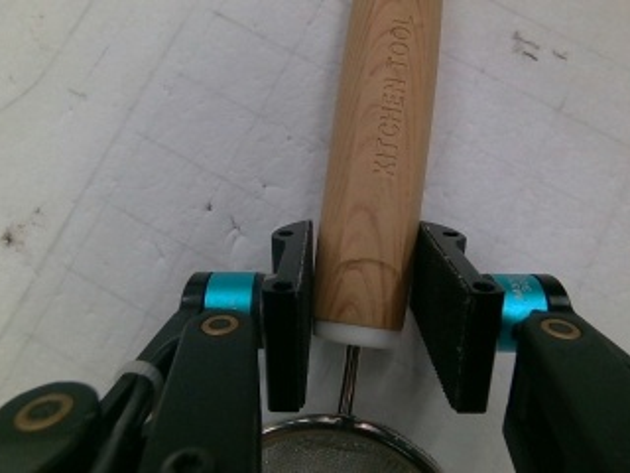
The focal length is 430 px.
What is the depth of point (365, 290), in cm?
8.1
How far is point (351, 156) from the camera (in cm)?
8.6
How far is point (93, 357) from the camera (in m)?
0.109
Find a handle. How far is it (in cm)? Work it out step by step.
Position in the image: (390, 56)
Edges: (330, 163), (424, 176)
Size in the image = sqrt((424 - 330)^2 + (176 - 163)^2) = 95 px
True size: about 1.9 cm
Depth = focal length * true size / size in the image = 430 * 1.9 / 95 = 8.6 cm
